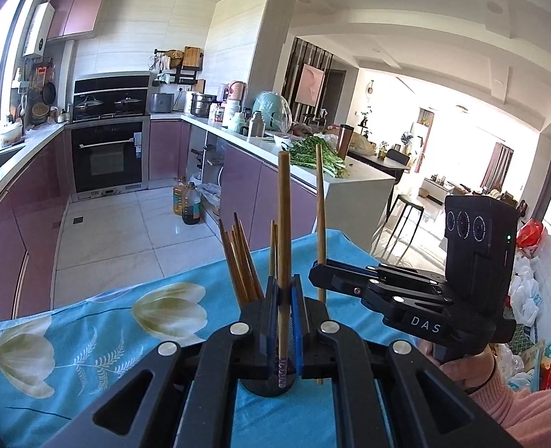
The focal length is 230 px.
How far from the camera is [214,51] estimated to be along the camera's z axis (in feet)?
6.552

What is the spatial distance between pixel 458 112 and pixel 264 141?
5399mm

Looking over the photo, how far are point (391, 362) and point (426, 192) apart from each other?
201.81 inches

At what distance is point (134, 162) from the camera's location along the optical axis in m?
1.970

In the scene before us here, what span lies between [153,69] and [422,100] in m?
5.660

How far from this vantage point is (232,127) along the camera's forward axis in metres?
1.476

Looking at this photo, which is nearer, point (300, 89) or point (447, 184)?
point (300, 89)

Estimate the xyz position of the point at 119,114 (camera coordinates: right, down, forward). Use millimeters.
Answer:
(-1528, -1055, 1707)

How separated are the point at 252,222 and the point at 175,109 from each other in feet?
6.275

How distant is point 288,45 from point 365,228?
10.218 ft

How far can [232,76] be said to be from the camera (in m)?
1.793

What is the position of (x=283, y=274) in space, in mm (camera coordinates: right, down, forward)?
(4, 25, 113)

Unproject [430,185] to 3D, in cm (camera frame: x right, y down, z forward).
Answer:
(317.5, -79.0, 401.3)

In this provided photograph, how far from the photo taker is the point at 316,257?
0.549 m

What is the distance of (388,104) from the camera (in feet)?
14.297

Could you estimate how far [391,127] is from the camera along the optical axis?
4.662 m

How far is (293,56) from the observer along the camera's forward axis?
2.914 meters

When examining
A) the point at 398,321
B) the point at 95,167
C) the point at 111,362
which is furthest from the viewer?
the point at 95,167

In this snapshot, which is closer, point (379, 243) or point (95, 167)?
point (95, 167)

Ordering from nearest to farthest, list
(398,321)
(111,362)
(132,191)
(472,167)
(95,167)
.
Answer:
(398,321), (111,362), (95,167), (132,191), (472,167)

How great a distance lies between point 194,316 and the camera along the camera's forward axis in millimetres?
345

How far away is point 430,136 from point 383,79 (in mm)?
1819
